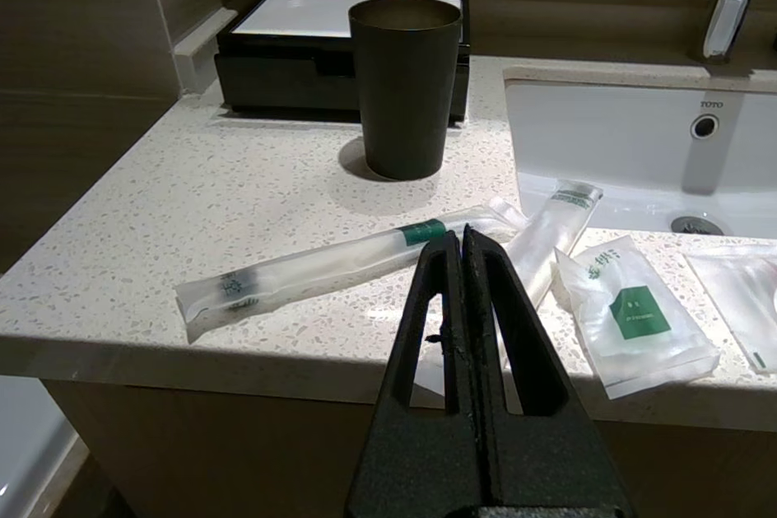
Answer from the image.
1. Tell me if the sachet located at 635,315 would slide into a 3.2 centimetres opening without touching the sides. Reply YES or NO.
NO
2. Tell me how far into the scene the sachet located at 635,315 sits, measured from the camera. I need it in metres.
Close to 0.286 metres.
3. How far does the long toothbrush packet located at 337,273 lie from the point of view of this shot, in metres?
Somewhere near 0.322 metres.
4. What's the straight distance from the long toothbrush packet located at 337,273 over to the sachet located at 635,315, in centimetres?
Around 16.9 centimetres.
